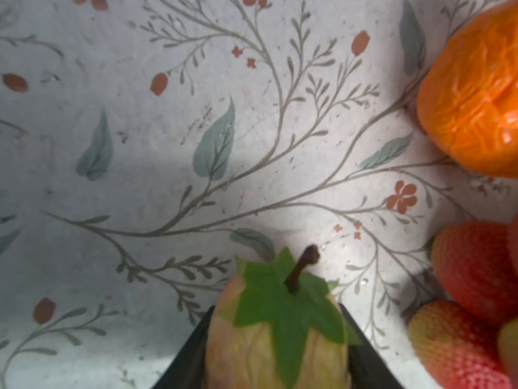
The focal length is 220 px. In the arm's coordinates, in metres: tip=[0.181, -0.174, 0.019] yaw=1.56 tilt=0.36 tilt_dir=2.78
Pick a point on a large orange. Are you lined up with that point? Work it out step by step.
Large orange: pixel (505, 97)
Where the gripper would land: (269, 301)
Offset right in the image: about 0.067 m
Offset up in the image: about 0.080 m
Image right, in the arm's axes = (cos(yaw), sin(yaw)) = (cos(1.56), sin(1.56)) = (0.011, 1.000)
Image up, in the arm's axes = (-sin(yaw), cos(yaw)) = (-1.000, 0.011)
Move = offset right * image right + offset up * image up = 0.067 * (0.011, 1.000) + 0.080 * (-1.000, 0.011) = (-0.079, 0.068) m
New position = tip + move = (0.181, -0.174) + (-0.079, 0.068) = (0.102, -0.106) m
Length of the move = sqrt((-0.079)^2 + 0.068^2) = 0.104 m
Lined up (within 0.02 m)? 0.104 >= 0.02, so no
